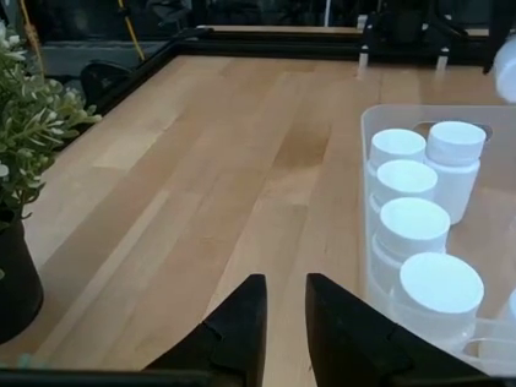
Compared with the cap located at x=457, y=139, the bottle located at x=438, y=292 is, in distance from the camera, closer.
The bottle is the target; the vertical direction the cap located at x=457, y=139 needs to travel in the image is down.
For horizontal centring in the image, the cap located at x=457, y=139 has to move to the left.
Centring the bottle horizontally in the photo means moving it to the left.
